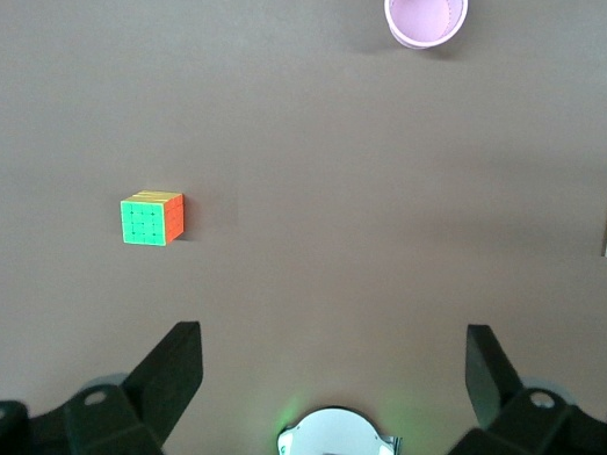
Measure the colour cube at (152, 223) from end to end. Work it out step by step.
Real size ≈ 7.4 cm
Edge pixels: (152, 192), (152, 244)
Apparent size = 244 - 192 = 52 px
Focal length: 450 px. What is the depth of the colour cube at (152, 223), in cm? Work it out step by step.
Depth = focal length × real size / apparent size = 450 × 7.4 / 52 = 64.0 cm
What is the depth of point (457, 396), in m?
0.70
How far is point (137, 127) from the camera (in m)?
0.63
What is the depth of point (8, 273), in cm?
68.8
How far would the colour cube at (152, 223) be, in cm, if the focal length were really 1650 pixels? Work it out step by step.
Depth = focal length × real size / apparent size = 1650 × 7.4 / 52 = 234.8 cm
